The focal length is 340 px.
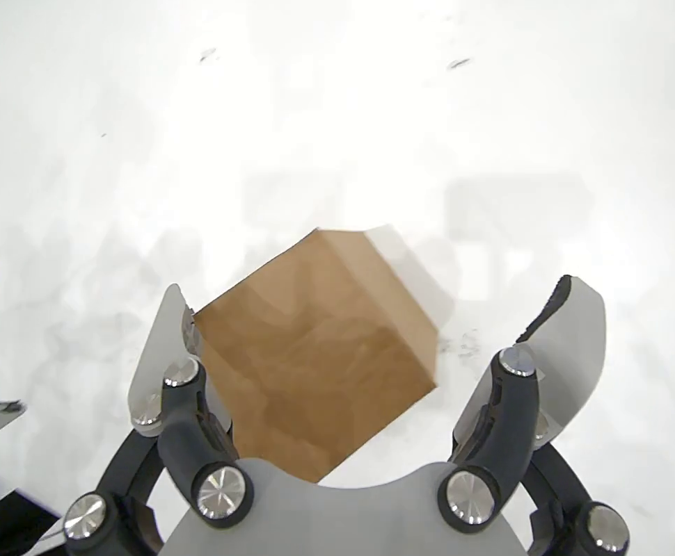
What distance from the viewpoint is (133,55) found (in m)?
0.26

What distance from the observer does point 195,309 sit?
26.7 cm

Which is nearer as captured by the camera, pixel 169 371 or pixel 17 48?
pixel 169 371

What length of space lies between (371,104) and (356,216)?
2.79 inches

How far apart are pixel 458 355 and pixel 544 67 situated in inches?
6.90

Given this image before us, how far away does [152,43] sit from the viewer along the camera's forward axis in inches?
9.90

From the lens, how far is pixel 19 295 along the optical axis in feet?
1.10

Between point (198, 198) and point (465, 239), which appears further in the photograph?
point (198, 198)

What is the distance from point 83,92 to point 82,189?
8.1 centimetres

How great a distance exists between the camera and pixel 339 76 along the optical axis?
209mm

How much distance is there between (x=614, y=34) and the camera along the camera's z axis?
0.15 metres

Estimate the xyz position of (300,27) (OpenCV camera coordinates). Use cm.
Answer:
(-2.7, -16.6, 21.3)

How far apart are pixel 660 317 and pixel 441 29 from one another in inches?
8.18

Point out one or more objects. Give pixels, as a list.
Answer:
- box (316, 355)

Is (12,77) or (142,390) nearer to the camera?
(142,390)

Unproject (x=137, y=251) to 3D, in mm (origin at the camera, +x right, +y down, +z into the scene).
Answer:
(-164, -22, 280)

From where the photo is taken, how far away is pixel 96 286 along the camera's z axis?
300mm

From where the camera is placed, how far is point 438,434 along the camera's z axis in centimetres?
21.8
